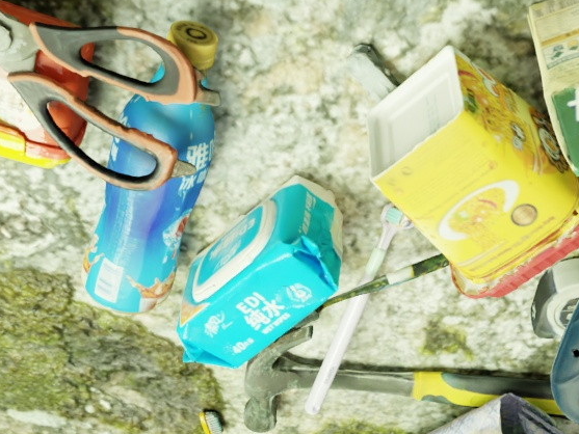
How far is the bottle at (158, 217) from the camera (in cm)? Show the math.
Edge pixels: (195, 21), (117, 312)
True span across the view ≈ 20.2 cm
Span in the image = √((195 − 117)² + (312 − 21)²) = 301 px
Focal length ≈ 950 px
Depth = focal length × true span / span in the image = 950 × 20.2 / 301 = 63.8 cm
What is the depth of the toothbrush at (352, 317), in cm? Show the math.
Edge pixels: (399, 210), (316, 413)
True span across the view ≈ 16.7 cm
Span in the image = √((399 − 316)² + (413 − 210)²) = 219 px
Depth = focal length × true span / span in the image = 950 × 16.7 / 219 = 72.4 cm
